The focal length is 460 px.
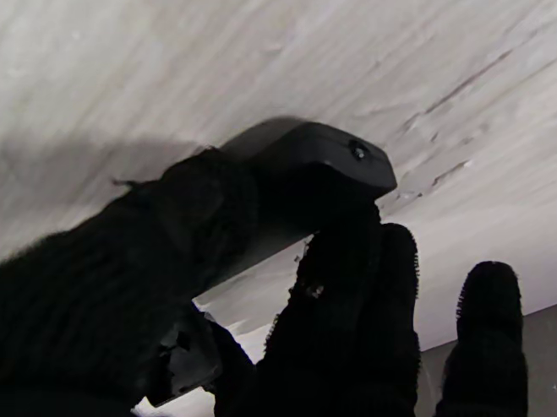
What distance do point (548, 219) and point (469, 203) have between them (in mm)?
57

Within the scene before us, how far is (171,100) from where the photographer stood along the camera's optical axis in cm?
9.3

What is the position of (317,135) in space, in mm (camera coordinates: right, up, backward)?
(9, 16, -102)

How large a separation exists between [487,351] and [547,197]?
0.079 meters

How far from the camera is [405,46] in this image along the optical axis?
89 millimetres

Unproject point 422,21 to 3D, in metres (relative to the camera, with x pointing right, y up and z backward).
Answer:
(0.027, 0.035, -0.084)

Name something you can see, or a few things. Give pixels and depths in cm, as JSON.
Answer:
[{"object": "remote control", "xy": [315, 161], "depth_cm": 10.1}]

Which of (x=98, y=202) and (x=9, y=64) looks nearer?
(x=9, y=64)

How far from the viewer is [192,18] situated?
7.7 cm

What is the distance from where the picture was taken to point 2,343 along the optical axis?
55 mm

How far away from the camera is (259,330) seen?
0.860 feet

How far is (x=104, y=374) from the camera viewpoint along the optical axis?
0.059 meters

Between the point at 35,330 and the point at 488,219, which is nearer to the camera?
the point at 35,330

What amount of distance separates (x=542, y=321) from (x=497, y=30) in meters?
0.409

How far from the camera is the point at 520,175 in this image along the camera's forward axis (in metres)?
0.148

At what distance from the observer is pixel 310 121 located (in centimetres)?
10.6

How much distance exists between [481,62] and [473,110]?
1.8 centimetres

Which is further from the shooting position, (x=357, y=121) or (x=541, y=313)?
(x=541, y=313)
